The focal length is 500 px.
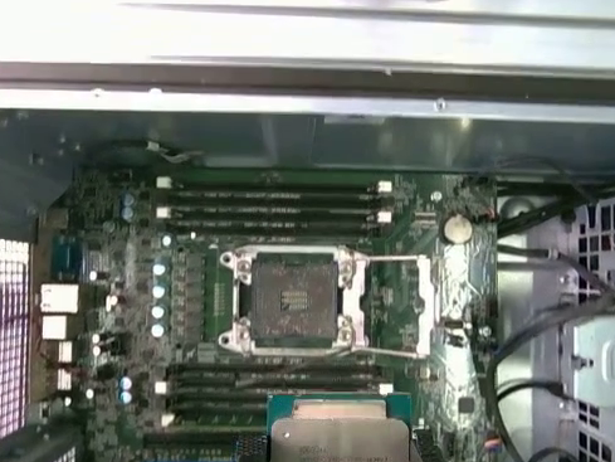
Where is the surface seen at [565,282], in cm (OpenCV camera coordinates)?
(19.0, 3.8, 36.3)

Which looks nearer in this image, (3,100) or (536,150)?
(3,100)

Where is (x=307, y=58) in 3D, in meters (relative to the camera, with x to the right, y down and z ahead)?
(0.000, -0.130, 0.385)

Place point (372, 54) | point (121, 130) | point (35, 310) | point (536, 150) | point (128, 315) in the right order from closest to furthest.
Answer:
1. point (121, 130)
2. point (536, 150)
3. point (35, 310)
4. point (128, 315)
5. point (372, 54)

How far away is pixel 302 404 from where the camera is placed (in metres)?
0.154

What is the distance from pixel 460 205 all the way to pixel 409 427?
23.1 cm

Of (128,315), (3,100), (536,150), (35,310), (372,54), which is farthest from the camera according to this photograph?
(372,54)

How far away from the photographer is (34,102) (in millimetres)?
201

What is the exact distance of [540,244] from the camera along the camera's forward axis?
0.371m

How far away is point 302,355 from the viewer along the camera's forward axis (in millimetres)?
340

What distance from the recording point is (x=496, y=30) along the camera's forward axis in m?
0.392

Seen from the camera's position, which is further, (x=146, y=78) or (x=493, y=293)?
(x=493, y=293)

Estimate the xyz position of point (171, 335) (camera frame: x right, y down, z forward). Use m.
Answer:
(-0.093, 0.072, 0.339)

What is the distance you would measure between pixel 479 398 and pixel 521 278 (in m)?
0.093

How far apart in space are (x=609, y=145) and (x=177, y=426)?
0.311m

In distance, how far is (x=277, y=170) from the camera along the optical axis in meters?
0.351

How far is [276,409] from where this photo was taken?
0.153 metres

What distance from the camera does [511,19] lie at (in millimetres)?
393

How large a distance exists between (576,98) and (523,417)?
0.802ft

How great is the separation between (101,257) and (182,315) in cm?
6.9

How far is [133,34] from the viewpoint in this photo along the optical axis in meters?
0.381

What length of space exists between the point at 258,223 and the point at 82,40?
194 mm

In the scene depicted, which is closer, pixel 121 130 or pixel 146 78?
pixel 146 78
